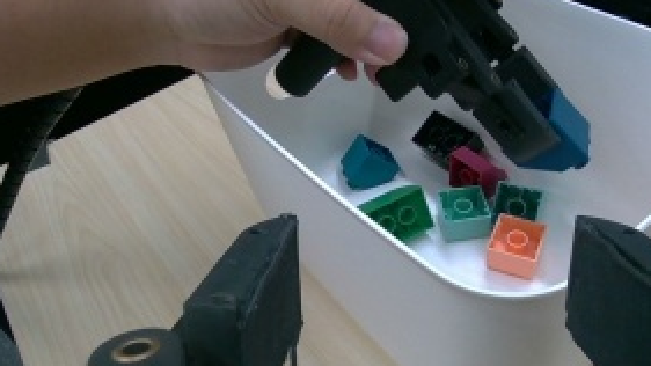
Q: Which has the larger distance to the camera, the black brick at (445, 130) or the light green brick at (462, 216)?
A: Given the black brick at (445, 130) and the light green brick at (462, 216), the farther one from the lens is the black brick.
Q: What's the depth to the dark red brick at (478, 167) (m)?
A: Relative to the camera, the dark red brick at (478, 167) sits at a depth of 0.357m.
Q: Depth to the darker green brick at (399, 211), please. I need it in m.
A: In camera coordinates, the darker green brick at (399, 211) has a depth of 0.342m.
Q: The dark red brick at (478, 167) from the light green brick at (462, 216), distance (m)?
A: The direct distance between the dark red brick at (478, 167) and the light green brick at (462, 216) works out to 0.039m.
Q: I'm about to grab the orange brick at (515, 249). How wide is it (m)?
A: The span of the orange brick at (515, 249) from edge to edge is 0.033m.
